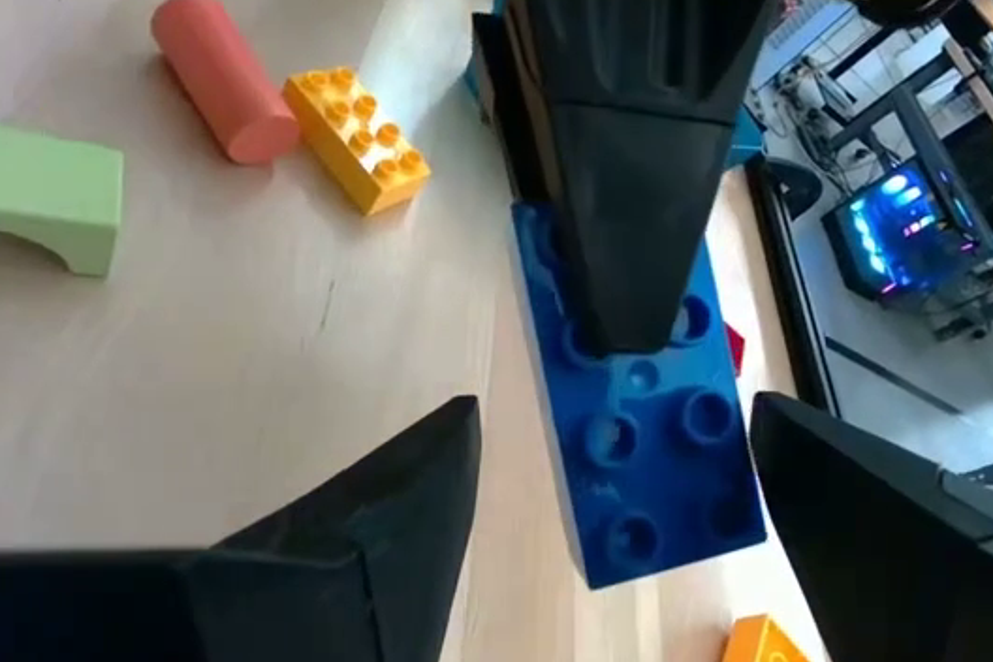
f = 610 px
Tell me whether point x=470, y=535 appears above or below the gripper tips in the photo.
below
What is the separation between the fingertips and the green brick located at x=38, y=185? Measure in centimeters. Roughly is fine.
roughly 17 centimeters
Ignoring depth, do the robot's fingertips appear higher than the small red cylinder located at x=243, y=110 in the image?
no
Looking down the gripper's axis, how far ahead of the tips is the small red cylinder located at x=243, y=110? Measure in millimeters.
roughly 146 millimeters
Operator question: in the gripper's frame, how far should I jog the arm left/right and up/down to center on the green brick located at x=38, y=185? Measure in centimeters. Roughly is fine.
left by 15 centimeters, up by 3 centimeters
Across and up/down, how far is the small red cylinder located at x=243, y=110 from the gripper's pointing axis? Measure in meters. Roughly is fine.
left by 0.13 meters, up by 0.05 meters
